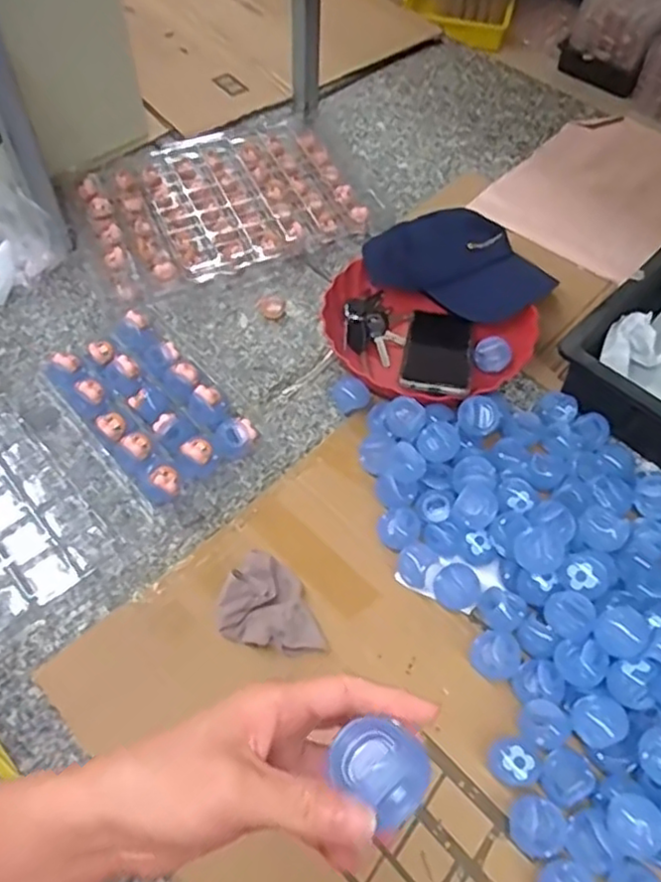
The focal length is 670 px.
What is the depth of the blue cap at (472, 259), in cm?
84.7
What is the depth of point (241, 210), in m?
0.920
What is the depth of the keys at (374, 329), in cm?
82.3
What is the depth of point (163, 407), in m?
0.721
